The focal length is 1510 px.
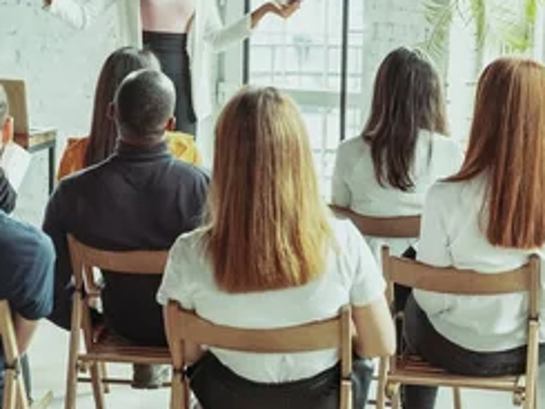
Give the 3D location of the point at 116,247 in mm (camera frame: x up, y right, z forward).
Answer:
(-115, -413, 4002)

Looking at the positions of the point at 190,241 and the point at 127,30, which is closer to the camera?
the point at 190,241

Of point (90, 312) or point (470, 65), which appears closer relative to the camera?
point (90, 312)

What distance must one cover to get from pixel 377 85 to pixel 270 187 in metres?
1.31

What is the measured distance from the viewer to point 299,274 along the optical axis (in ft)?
10.8

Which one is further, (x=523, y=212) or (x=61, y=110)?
(x=61, y=110)

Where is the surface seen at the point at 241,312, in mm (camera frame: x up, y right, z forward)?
(-239, -69, 3341)

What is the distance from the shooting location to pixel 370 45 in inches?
286

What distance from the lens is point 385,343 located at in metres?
3.46

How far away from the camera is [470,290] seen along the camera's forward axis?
12.3 ft

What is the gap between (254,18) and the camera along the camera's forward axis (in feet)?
19.0

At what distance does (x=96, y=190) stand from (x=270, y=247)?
0.85 m

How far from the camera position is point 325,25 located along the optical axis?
768 centimetres

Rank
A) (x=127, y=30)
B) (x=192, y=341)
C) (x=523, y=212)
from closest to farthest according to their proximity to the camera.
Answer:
(x=192, y=341)
(x=523, y=212)
(x=127, y=30)

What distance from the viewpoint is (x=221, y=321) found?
3355mm

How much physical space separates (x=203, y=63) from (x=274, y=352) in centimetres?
275

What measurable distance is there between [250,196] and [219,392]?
47 centimetres

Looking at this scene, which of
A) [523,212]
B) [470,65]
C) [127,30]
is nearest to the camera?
[523,212]

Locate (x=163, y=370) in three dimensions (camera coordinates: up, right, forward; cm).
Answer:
(-59, -39, 535)

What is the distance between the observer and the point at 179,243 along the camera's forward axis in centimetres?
339

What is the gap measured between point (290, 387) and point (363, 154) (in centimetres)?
132

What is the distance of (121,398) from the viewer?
5196 millimetres

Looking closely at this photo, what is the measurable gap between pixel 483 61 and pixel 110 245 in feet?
10.3
